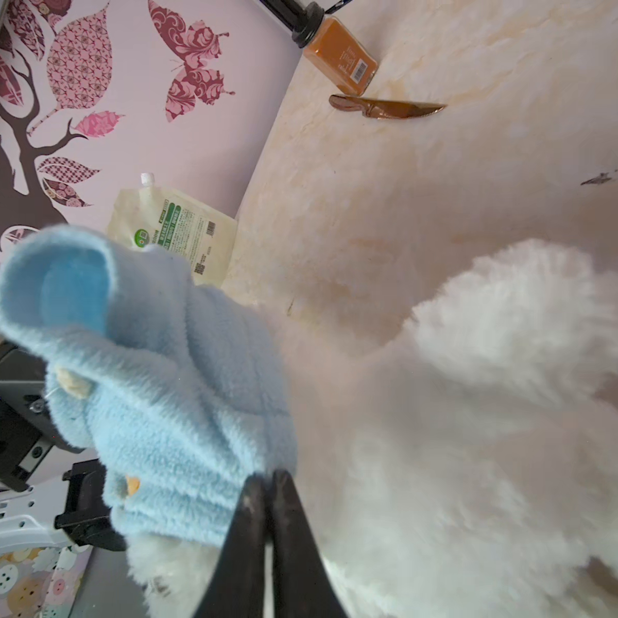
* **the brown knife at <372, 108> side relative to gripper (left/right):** right
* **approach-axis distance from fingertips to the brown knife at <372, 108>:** 40.2 cm
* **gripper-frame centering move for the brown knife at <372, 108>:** right by 13.2 cm, up by 8.6 cm
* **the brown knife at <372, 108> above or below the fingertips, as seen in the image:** above
